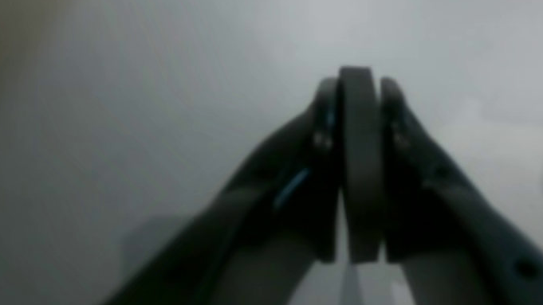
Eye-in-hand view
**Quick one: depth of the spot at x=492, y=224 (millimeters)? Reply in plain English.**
The estimated depth of the spot at x=492, y=224 from the camera is 64 millimeters.

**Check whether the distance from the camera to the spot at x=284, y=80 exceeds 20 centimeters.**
No

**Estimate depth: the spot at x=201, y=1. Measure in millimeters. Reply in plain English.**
The spot at x=201, y=1 lies at roughly 164 millimeters from the camera.

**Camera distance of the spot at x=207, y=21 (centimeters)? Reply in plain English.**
From the lens, the spot at x=207, y=21 is about 16.3 centimeters away.

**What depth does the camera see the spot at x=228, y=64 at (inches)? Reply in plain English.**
The spot at x=228, y=64 has a depth from the camera of 6.3 inches.

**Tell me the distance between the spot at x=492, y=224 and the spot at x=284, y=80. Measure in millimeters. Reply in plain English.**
The spot at x=492, y=224 and the spot at x=284, y=80 sit about 100 millimeters from each other.

